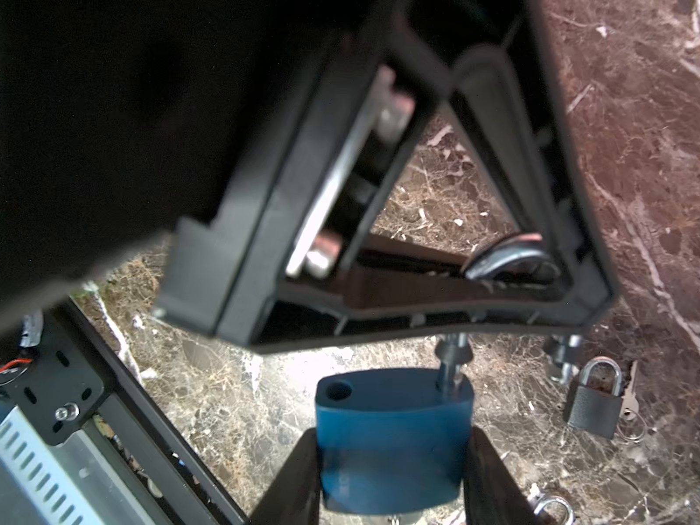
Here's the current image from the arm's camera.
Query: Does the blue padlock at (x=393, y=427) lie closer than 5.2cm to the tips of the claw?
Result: Yes
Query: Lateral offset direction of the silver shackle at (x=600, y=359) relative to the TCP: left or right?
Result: Going by the photo, right.
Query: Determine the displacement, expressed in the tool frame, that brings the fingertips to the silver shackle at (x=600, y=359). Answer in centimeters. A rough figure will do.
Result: Move the gripper 15cm to the right, 6cm down and 10cm forward.
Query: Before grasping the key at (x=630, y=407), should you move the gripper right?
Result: Yes
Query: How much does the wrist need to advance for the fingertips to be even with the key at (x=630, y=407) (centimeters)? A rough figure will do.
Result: It's 8cm.
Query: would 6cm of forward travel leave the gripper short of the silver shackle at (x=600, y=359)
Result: Yes
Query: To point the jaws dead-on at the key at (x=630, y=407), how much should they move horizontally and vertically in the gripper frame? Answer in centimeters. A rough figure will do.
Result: To center the key at (x=630, y=407) on the tool axis, the gripper moves 18cm to the right and 9cm down.
